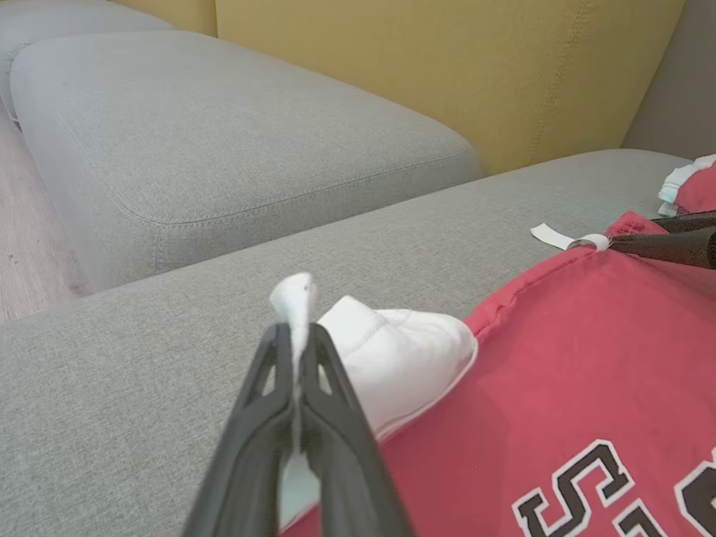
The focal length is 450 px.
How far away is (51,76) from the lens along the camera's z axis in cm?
81.9

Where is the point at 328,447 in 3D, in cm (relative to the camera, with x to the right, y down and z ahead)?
(-0.5, 3.0, 7.3)

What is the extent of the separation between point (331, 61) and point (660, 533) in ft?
3.308

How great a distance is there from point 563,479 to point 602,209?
0.316 meters

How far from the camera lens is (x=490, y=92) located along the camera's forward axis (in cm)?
74.3

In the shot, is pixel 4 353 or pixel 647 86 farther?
pixel 647 86

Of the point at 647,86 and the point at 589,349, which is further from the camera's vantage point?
the point at 647,86

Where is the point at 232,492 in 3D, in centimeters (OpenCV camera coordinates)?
(-1.8, 3.2, 6.0)

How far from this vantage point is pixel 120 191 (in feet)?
1.579

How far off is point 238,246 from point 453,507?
14.11 inches

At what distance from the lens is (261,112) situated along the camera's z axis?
2.105ft

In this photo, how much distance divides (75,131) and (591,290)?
67.4 centimetres

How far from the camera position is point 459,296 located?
0.996ft

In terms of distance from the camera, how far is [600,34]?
66.3 cm

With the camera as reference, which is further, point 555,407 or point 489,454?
point 555,407

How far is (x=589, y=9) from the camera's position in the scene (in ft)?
2.108

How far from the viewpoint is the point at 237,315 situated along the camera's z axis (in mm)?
273

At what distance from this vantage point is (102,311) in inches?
10.75

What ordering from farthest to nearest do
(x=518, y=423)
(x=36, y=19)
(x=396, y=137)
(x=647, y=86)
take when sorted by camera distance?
(x=36, y=19)
(x=647, y=86)
(x=396, y=137)
(x=518, y=423)

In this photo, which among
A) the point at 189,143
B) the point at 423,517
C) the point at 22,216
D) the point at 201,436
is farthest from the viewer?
the point at 22,216

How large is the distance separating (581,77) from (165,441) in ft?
2.397

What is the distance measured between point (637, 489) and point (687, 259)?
192mm

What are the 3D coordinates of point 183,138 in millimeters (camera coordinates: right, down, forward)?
(-222, -167, 556)
